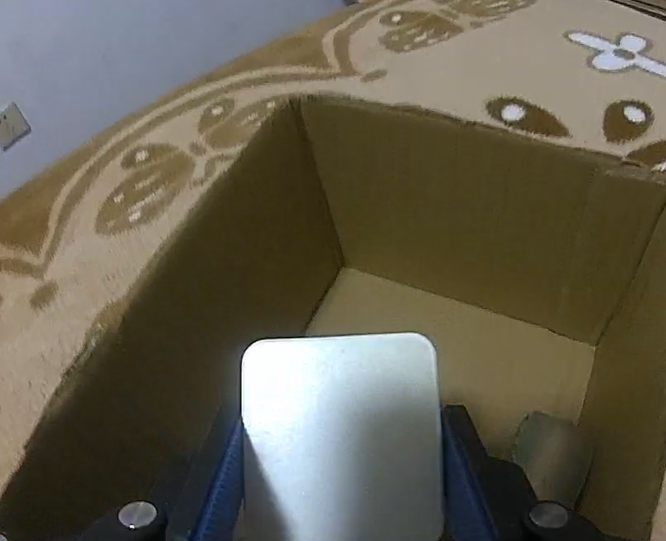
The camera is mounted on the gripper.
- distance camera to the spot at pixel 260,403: 0.110 meters
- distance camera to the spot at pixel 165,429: 0.164 meters
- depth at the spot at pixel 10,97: 0.923 meters
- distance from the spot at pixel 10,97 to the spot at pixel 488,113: 1.056 meters
